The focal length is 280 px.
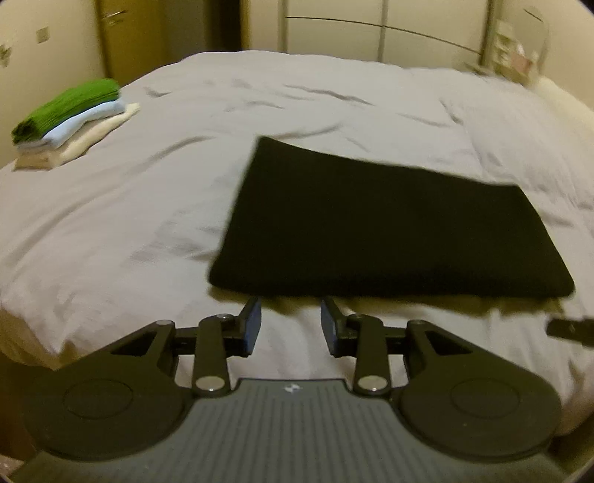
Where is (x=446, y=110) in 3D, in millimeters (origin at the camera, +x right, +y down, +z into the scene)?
(456, -381, 668)

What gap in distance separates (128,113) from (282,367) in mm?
708

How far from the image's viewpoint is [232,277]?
0.232 m

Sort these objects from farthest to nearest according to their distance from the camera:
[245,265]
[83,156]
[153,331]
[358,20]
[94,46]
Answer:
[358,20] → [94,46] → [83,156] → [245,265] → [153,331]

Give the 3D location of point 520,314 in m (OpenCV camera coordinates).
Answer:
(0.250, 0.085, 0.219)

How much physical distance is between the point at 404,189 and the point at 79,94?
700 millimetres

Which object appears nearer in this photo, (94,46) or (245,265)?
(245,265)

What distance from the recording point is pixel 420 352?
0.073 meters

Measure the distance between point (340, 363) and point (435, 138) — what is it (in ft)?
1.745

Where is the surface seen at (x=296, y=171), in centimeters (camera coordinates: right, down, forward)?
(0.4, -8.2, 33.4)

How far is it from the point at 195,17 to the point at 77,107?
9.572 feet

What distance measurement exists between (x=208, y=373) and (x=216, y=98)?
0.681 m

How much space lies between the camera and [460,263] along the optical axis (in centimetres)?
24.2

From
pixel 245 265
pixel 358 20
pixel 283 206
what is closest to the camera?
pixel 245 265

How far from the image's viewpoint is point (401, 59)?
170.3 centimetres

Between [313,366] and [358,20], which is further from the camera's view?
[358,20]

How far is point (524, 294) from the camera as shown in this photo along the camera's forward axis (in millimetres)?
221

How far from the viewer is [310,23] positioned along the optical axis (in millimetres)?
1645

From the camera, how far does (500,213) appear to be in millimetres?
299

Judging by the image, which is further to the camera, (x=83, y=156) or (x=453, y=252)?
(x=83, y=156)

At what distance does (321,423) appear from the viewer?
48 millimetres

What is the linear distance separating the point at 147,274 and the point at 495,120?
81.6 centimetres

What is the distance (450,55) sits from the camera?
61.39 inches
